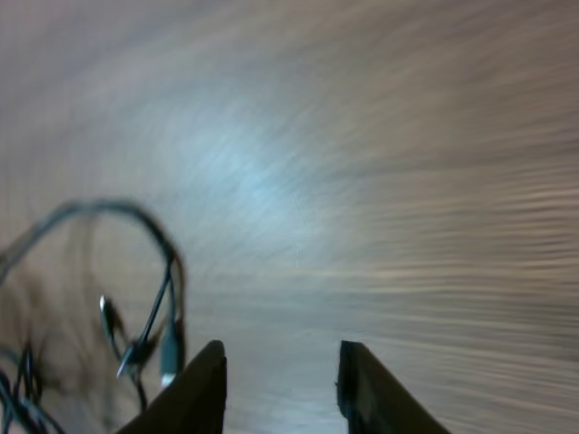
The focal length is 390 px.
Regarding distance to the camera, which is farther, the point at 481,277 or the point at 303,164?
the point at 303,164

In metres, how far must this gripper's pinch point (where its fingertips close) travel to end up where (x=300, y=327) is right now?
0.10

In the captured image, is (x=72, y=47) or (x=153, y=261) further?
(x=72, y=47)

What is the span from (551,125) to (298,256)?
11.5cm

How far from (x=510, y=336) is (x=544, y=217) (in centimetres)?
4.6

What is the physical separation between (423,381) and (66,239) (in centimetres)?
26.6

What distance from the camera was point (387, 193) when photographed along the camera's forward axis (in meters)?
0.17

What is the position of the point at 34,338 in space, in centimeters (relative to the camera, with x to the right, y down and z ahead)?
(-21.8, 10.4, 33.1)

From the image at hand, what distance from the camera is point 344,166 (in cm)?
17.6

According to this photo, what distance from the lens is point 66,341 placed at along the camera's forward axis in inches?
11.97

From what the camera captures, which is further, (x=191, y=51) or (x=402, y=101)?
(x=191, y=51)

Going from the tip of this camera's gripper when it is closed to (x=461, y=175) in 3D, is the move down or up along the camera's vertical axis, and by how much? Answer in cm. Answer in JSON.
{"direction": "up", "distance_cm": 5.1}

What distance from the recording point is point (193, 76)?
0.720 ft

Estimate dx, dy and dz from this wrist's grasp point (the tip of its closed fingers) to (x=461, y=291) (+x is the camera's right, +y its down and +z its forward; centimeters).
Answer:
(6.8, -0.5, 5.9)

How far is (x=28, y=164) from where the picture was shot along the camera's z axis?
0.32 m

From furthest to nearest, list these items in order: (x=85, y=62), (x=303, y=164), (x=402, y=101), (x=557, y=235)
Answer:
(x=85, y=62) → (x=303, y=164) → (x=402, y=101) → (x=557, y=235)

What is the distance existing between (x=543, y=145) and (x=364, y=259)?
0.08 metres

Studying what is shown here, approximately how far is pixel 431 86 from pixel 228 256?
0.427ft

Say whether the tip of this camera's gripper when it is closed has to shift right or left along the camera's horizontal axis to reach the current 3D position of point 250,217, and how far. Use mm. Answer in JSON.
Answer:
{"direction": "left", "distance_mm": 20}

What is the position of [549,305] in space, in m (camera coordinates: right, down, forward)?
(0.093, 0.032, 0.139)

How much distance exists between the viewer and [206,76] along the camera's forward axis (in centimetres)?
21.5

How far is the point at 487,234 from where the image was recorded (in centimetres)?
14.8

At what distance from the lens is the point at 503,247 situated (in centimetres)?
14.6

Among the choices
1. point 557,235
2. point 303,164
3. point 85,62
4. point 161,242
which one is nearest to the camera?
point 557,235

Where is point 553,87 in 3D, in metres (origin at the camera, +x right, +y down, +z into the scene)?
(0.091, -0.045, 0.135)

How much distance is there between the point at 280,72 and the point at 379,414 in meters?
0.16

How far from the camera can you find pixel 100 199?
271 mm
